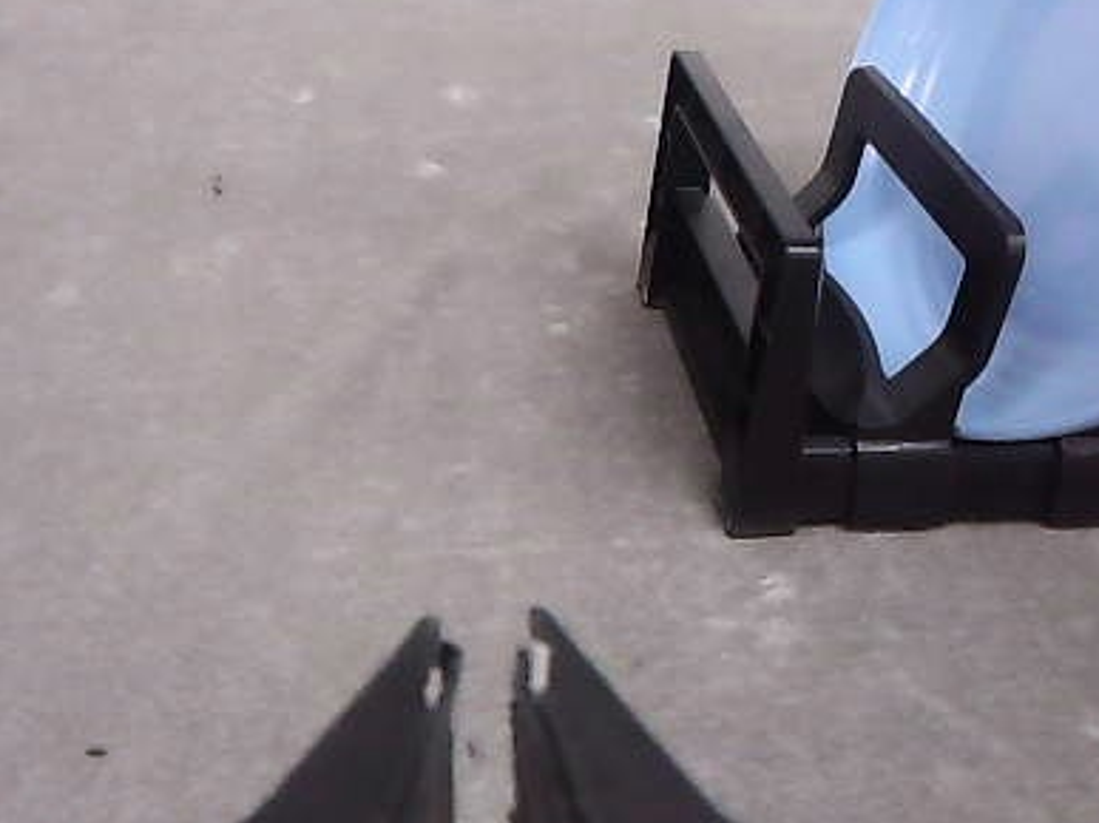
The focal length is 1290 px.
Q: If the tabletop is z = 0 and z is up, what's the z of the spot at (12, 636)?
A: 0.0 centimeters
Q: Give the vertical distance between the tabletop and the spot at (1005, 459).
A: 2.1 centimeters
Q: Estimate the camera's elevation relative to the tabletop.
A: 20.7 centimeters
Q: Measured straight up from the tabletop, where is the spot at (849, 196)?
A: 3.9 centimeters
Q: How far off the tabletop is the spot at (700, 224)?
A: 3.8 centimeters
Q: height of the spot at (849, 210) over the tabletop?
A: 3.4 centimeters
